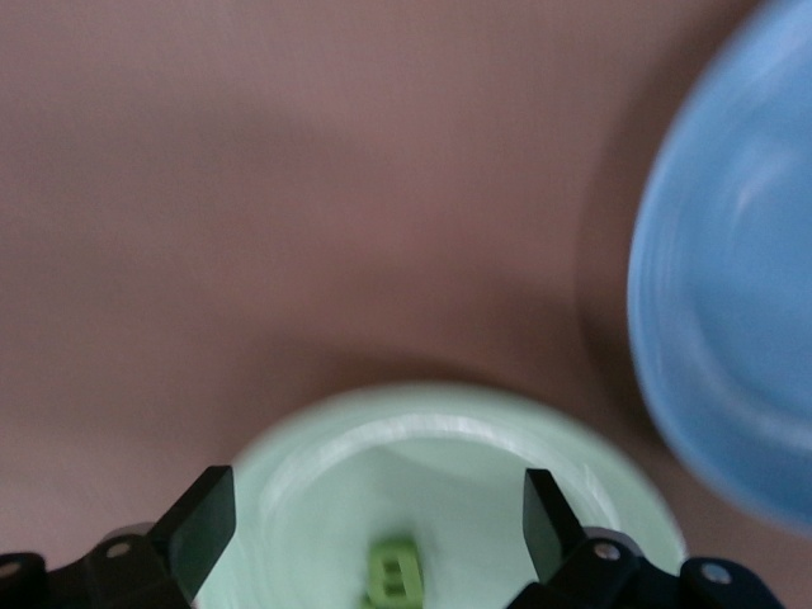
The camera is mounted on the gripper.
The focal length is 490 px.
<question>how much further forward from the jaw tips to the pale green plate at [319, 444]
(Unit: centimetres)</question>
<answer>2.8 centimetres</answer>
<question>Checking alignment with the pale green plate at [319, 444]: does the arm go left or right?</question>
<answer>Left</answer>
